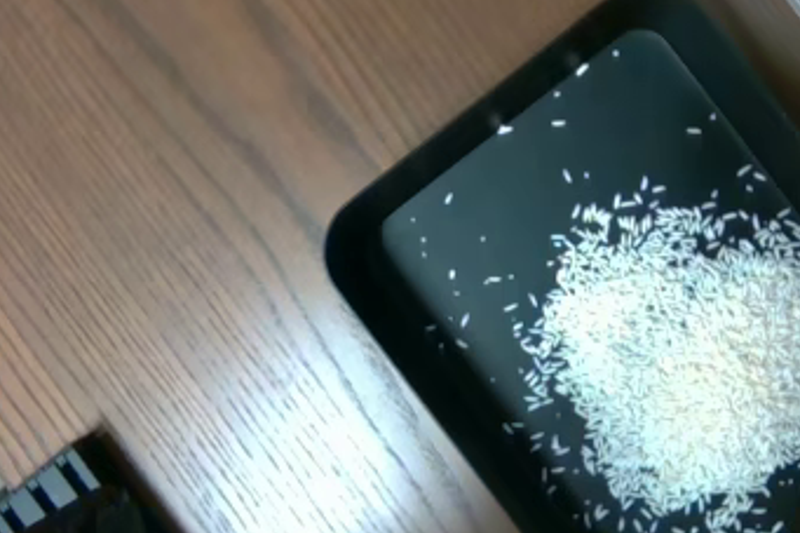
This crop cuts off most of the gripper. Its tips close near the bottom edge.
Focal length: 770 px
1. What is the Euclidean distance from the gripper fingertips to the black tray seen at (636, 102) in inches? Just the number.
11.0
